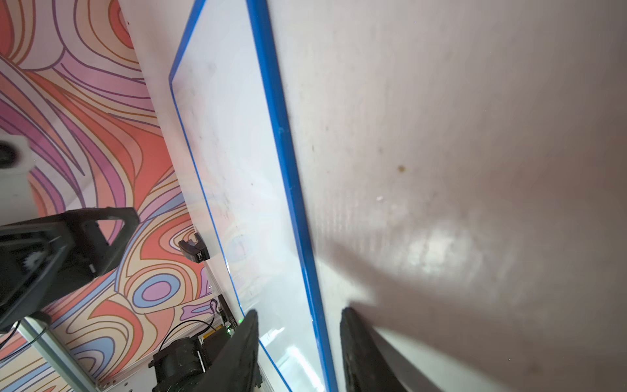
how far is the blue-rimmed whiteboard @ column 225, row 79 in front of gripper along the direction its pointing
6.5 cm
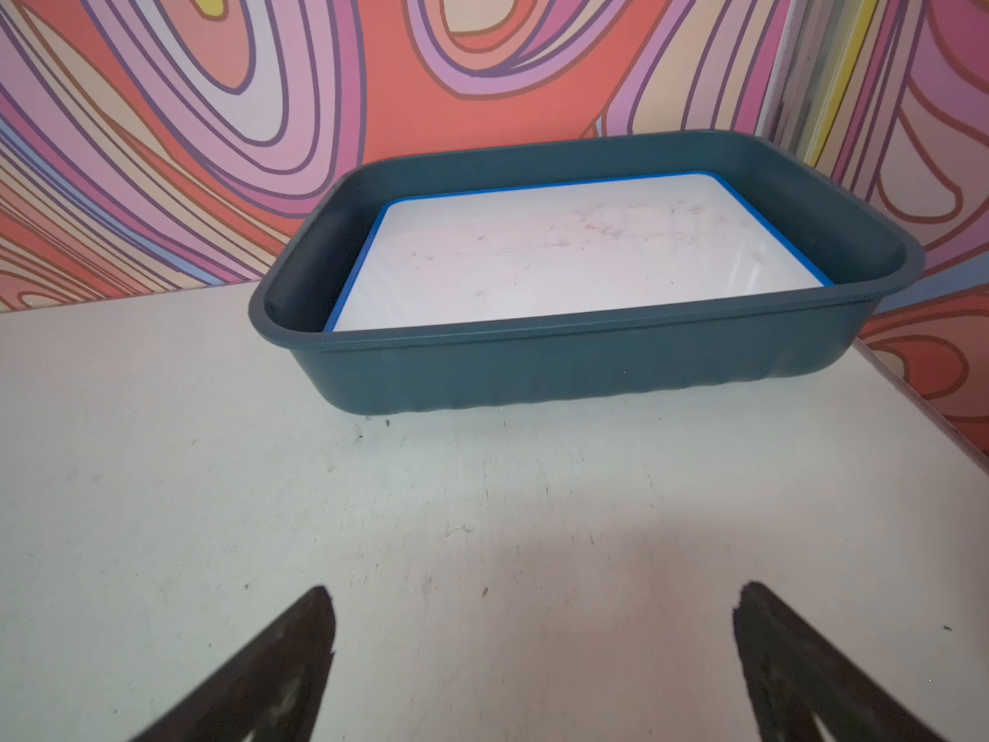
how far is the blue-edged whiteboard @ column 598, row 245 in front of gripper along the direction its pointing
24.7 cm
